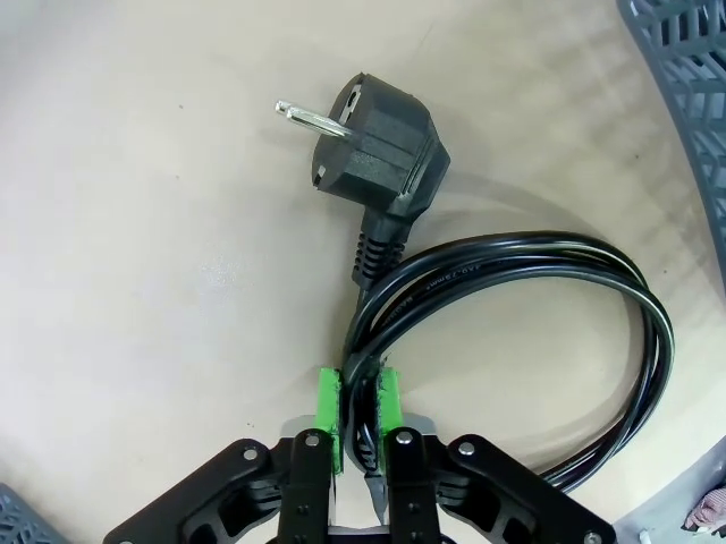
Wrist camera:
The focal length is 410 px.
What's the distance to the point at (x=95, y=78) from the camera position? about 12.6cm
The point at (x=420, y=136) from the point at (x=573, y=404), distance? about 14.9cm
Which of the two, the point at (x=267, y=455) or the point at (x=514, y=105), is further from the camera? the point at (x=514, y=105)
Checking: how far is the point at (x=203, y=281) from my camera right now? about 15.4cm
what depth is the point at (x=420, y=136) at about 10.8cm
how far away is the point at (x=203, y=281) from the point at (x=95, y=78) about 9.7cm
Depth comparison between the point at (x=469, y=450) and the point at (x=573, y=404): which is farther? the point at (x=573, y=404)
